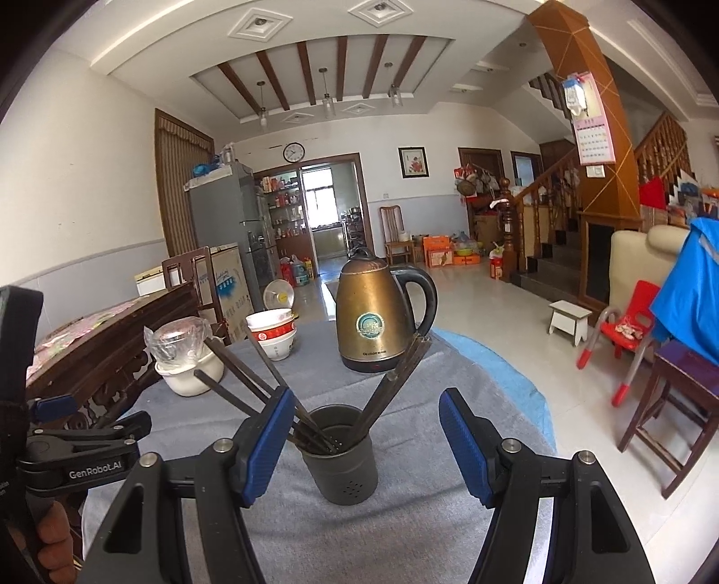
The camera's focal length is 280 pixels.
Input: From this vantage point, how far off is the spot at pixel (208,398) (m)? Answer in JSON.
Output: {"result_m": 0.5}
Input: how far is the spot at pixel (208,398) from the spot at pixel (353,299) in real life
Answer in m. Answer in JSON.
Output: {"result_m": 0.4}
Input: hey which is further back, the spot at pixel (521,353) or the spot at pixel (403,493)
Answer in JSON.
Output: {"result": "spot at pixel (521,353)"}
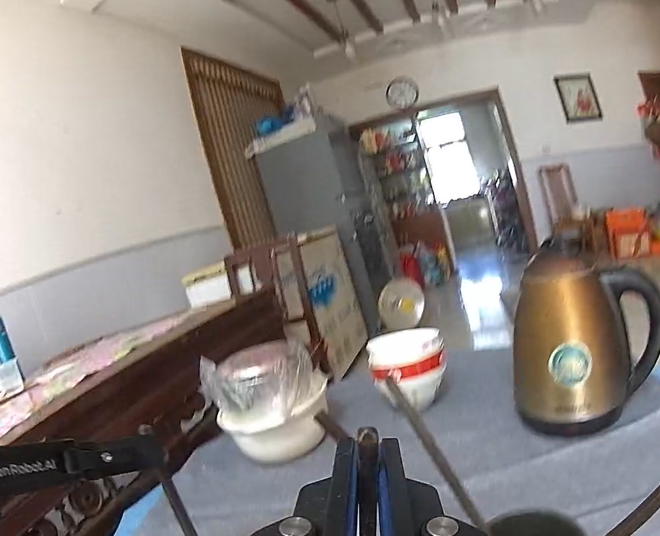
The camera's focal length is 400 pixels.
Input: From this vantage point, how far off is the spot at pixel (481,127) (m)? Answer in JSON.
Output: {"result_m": 4.4}
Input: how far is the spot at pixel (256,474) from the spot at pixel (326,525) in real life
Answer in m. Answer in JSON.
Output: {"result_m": 0.5}
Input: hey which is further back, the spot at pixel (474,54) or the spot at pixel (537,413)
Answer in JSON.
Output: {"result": "spot at pixel (474,54)"}
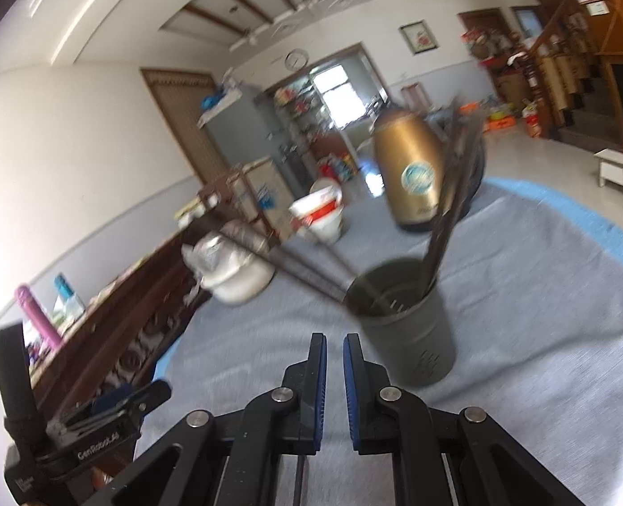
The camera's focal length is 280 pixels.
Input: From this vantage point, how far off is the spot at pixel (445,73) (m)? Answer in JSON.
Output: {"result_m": 3.4}
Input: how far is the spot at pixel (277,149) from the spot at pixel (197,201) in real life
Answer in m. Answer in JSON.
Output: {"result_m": 1.4}
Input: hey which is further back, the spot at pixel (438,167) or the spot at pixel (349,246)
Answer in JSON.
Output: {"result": "spot at pixel (349,246)"}
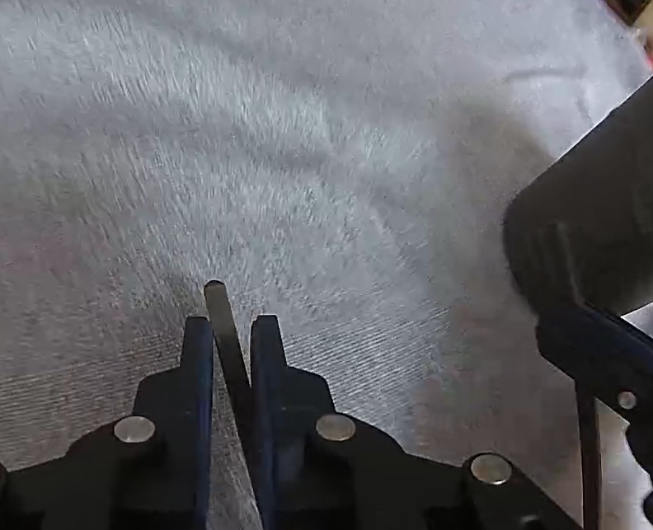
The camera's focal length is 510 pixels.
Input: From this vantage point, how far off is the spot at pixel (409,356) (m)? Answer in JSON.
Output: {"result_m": 0.2}
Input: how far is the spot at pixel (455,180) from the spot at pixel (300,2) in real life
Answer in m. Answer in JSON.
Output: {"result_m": 0.1}
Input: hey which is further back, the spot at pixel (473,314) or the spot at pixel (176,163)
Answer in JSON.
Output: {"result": "spot at pixel (473,314)"}
